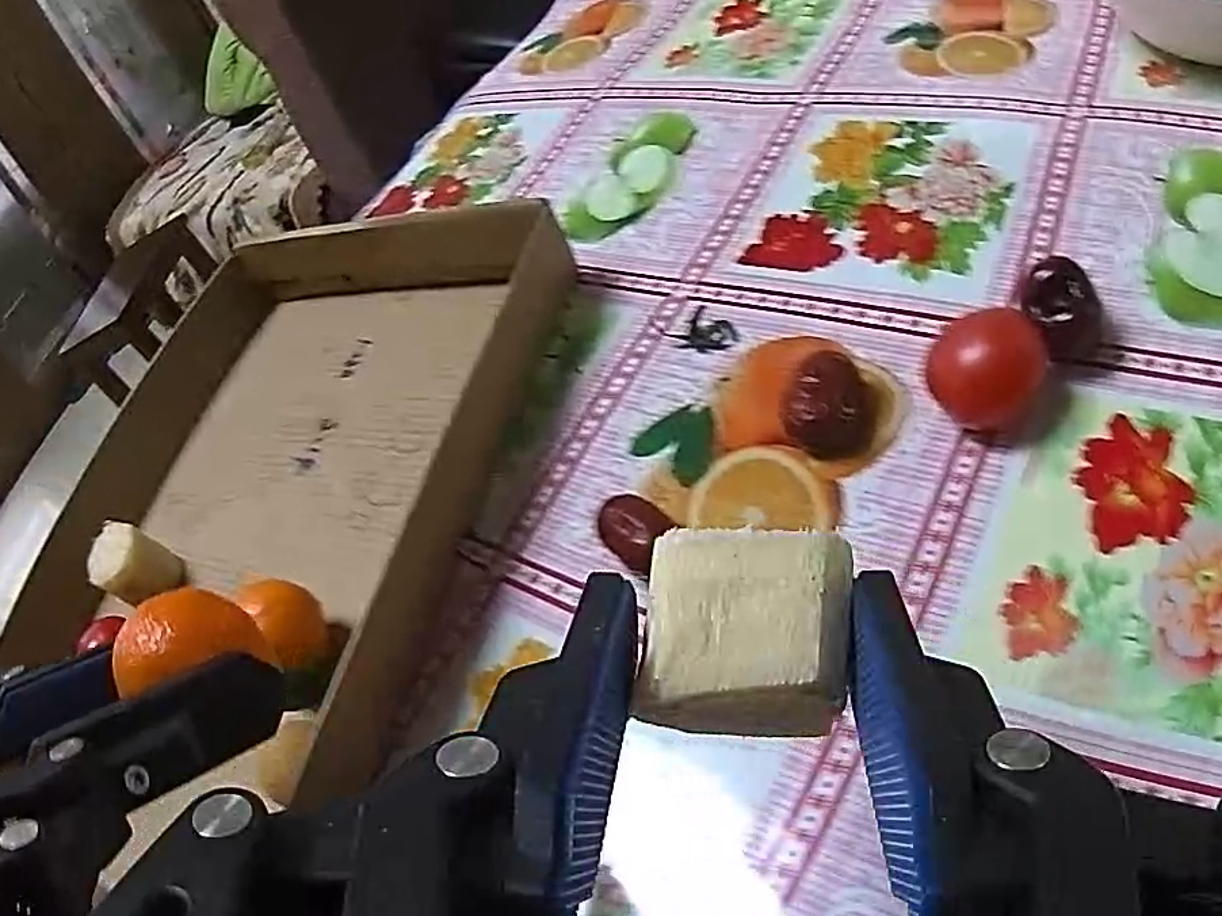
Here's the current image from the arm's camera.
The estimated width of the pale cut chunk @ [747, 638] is 27 millimeters.
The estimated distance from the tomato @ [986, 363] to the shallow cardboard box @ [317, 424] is 258 millimeters.
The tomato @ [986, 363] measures 34 millimeters across.
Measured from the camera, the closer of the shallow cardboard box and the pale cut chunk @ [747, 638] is the pale cut chunk.
